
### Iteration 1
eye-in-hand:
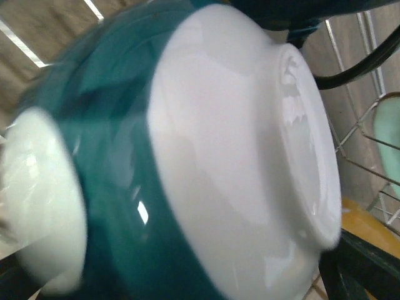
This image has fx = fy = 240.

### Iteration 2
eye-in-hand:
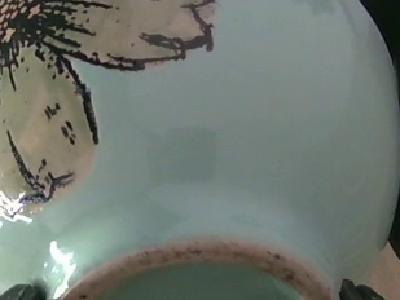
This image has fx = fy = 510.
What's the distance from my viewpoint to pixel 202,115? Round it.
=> 9cm.
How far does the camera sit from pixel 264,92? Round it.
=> 9cm.
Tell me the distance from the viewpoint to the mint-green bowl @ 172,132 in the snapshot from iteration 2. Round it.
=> 9cm.
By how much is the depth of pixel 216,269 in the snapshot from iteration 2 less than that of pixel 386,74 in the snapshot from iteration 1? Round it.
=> 17cm.
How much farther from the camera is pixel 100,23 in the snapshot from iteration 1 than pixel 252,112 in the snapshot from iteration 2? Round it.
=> 3cm.
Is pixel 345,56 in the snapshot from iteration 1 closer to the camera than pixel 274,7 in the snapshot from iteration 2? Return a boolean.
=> False
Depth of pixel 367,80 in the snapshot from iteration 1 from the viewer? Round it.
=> 25cm.
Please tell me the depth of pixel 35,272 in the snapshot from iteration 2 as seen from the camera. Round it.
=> 9cm.
